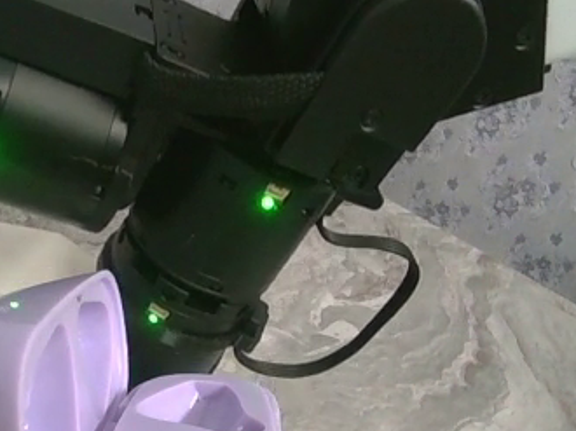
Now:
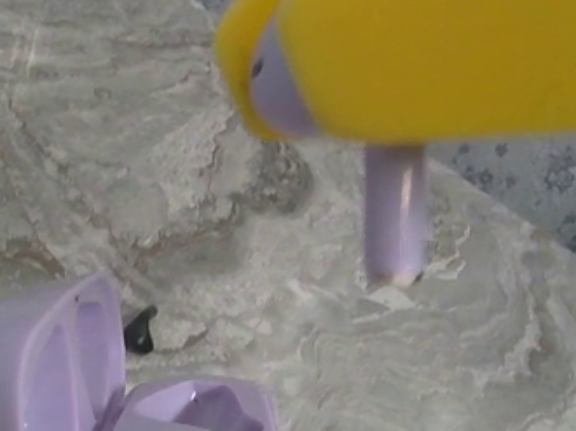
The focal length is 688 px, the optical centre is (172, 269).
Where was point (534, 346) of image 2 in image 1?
[471, 360]
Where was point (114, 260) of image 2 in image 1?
hidden
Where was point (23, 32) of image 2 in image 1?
hidden
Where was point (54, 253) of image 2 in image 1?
hidden
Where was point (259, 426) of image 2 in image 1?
on the gripper
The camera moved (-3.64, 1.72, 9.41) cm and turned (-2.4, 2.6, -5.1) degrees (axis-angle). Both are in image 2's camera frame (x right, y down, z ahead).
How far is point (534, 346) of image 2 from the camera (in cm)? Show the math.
In image 1: (471, 360)
Lens distortion: small
Without the rotation = (471, 360) rotated by (2.4, -2.6, 5.1) degrees = (425, 354)
Disparity in x = 425 - 534 = -109 px
Pixels from centre = 425 - 172 = 253 px
Depth = (focal length * move right - pixels from centre * move ahead) / disparity = (688 * (-3.64) - 253 * 9.41) / (-109) = (-2504.32 - 2380.73) / (-109) = -4885.05 / (-109) = 44.8 cm
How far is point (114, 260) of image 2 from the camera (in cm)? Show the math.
In image 1: hidden, so can't triangulate
Depth: about 35.7 cm
